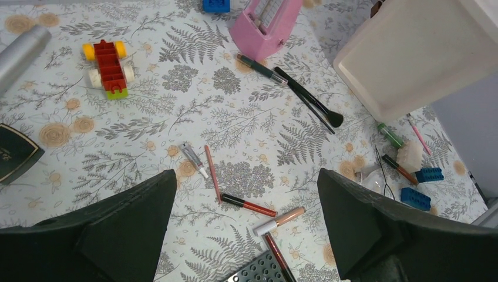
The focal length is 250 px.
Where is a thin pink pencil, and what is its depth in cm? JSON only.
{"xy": [206, 147], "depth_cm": 45.1}
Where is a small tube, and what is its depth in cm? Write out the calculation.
Position in the image: (185, 148)
Endpoints: (182, 144), (207, 174)
Apparent size = sqrt((207 - 182)^2 + (174 - 144)^2) = 39 px
Real size ≈ 6.8 cm
Depth = focal length * real size / apparent size = 250 * 6.8 / 39 = 43.6 cm
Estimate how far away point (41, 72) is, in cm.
40.1
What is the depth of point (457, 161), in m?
0.67
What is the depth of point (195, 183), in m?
0.43
